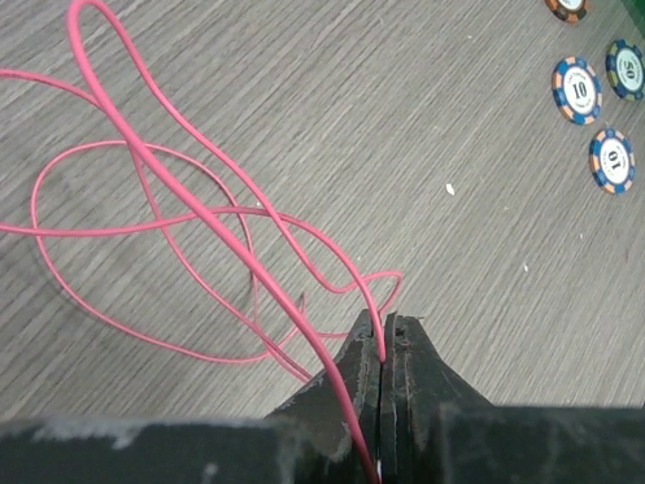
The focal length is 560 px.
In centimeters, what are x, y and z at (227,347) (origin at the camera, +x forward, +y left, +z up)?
(21.7, 3.5, -4.0)

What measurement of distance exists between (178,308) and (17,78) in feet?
0.30

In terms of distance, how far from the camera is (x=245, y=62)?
0.23 m

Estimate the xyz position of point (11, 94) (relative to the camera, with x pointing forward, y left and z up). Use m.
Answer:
(0.196, 0.099, 0.048)

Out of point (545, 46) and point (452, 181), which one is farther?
point (545, 46)

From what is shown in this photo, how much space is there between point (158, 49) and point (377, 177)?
0.328ft

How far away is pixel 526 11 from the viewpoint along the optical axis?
0.996ft

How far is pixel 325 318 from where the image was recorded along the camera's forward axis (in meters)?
0.23

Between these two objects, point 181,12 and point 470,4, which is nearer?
point 181,12

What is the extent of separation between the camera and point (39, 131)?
19.9 centimetres

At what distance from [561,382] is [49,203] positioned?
9.96 inches

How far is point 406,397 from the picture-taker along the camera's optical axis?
85 millimetres

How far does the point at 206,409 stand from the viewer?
212mm

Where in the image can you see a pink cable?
(169, 191)

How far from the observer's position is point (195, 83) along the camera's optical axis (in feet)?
0.73

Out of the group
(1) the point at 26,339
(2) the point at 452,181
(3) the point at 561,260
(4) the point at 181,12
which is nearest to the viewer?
(1) the point at 26,339

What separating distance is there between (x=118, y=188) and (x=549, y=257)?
21.5cm

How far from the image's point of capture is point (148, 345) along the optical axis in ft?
0.68
